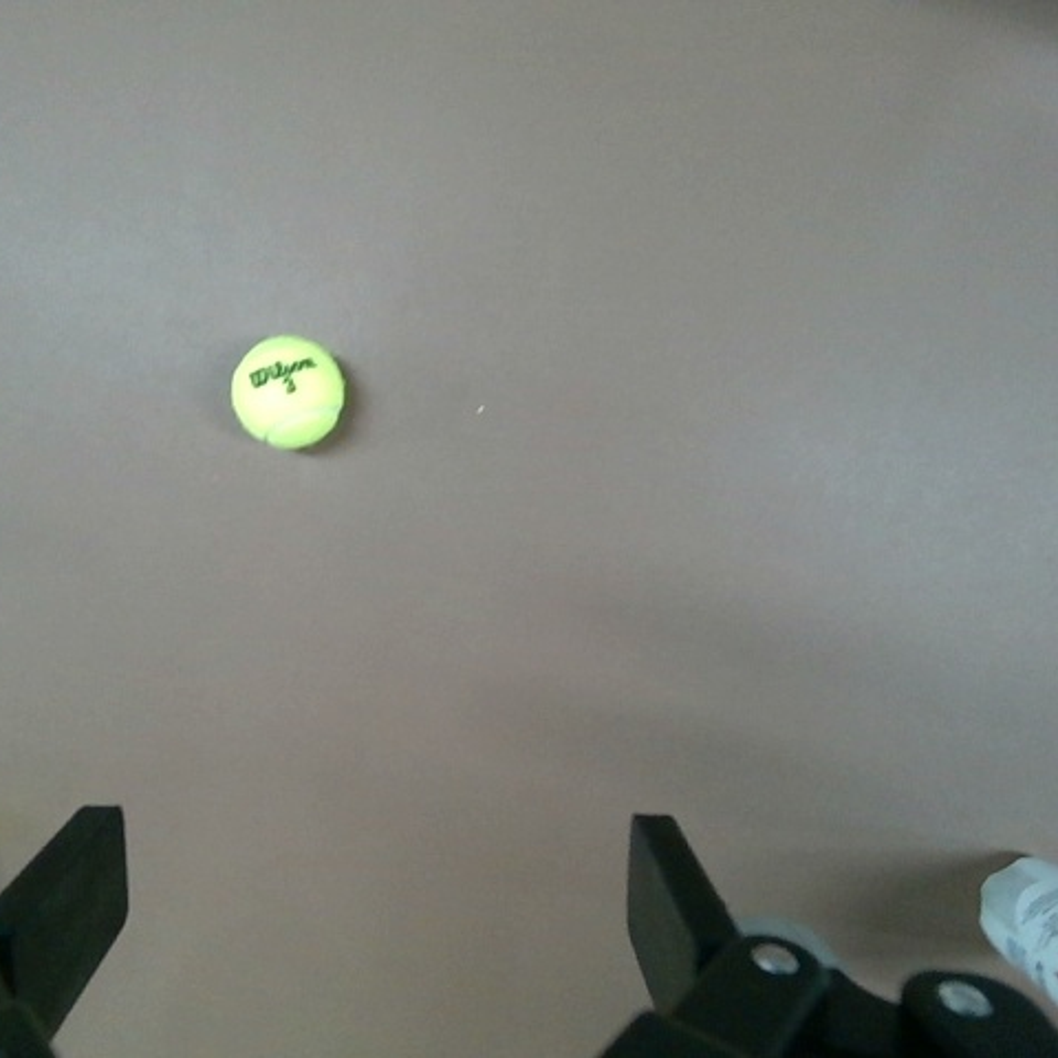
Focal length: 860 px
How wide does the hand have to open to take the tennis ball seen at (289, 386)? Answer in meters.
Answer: Around 0.067 meters, I'd say.
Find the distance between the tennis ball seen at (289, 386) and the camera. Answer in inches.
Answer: Approximately 19.9 inches.
